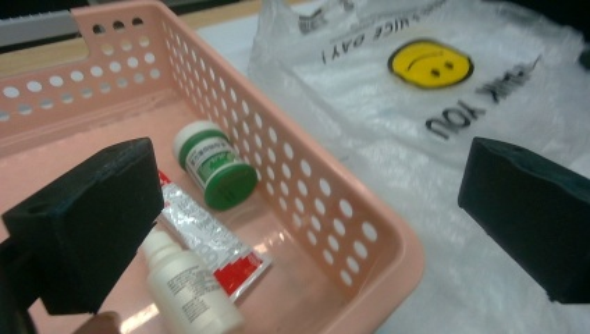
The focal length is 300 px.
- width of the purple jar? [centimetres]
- There isn't a purple jar in this view.
- Give the pixel coordinates of the pink perforated basket.
- 334,209
- Point to a green-capped jar, then give the depth in centimetres.
- 214,166, 19.4 centimetres
- Give a pixel on the red-and-white tube, and its distance along the optical axis in centimetres.
- 209,235, 18.8 centimetres
- Do you have the small white bottle in sight? Write 1 for yes and 0 for no.
- 1
